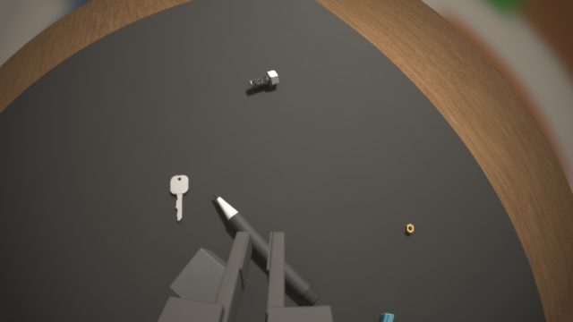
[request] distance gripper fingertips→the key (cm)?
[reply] 17.5 centimeters
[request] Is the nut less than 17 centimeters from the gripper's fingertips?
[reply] no
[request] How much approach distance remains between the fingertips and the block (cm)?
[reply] 5.2 centimeters
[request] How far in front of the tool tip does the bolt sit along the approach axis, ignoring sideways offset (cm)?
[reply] 24.1 centimeters
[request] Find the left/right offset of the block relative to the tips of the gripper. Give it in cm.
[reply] left: 5.8 centimeters
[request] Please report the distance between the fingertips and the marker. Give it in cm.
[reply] 12.8 centimeters
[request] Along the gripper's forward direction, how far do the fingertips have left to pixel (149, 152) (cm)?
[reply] 16.4 centimeters
